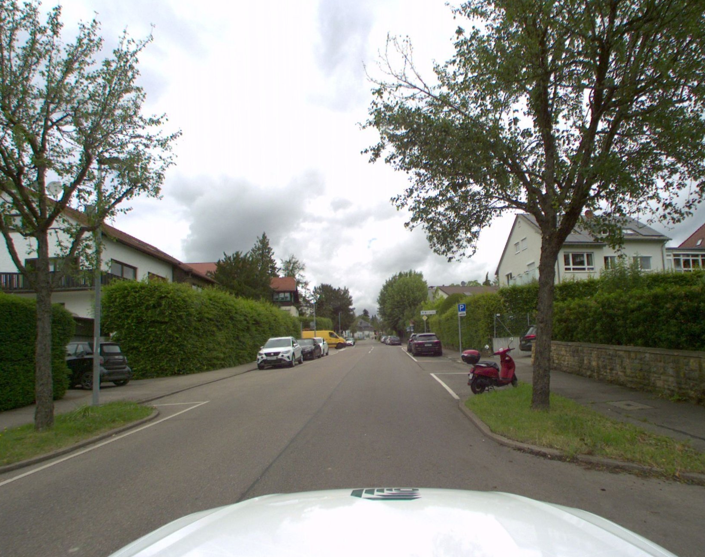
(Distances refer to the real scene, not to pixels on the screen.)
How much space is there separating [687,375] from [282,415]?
7546mm

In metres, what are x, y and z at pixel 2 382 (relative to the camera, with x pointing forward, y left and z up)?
(9.81, 7.93, -2.39)

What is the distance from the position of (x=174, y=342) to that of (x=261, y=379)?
19.6 feet

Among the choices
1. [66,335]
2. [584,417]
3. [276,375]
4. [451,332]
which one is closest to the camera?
[584,417]

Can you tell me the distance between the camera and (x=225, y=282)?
56017 millimetres

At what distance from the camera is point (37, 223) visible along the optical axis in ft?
25.5

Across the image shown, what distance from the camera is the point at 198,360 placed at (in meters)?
19.3

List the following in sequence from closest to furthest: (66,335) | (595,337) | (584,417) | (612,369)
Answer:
(584,417)
(612,369)
(595,337)
(66,335)

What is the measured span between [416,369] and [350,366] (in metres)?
3.51

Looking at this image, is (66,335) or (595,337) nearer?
(595,337)

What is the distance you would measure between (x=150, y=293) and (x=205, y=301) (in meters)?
2.80

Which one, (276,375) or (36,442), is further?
(276,375)

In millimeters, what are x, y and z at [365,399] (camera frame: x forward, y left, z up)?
(9491, -331, -2822)

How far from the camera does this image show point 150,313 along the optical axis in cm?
1843

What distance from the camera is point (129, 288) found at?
18841mm

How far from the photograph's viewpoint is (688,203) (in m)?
7.27

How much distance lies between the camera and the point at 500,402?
766 cm

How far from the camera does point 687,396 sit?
706 centimetres

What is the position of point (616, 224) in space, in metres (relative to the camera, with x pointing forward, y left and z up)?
(7.78, -5.05, 1.01)

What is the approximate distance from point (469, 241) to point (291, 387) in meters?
6.35

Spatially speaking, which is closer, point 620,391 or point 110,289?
point 620,391

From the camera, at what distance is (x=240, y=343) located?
2376 centimetres

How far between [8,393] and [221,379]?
6.94 m
